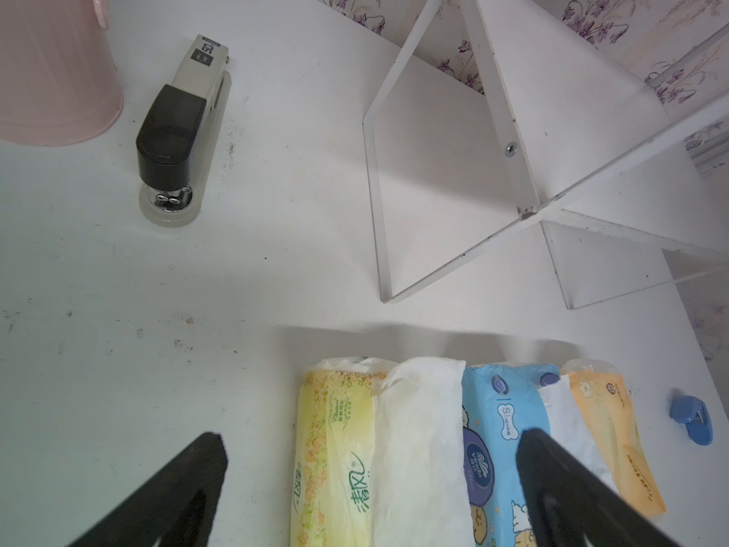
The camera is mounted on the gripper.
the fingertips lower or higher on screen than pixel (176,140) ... lower
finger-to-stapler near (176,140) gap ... 7.8 in
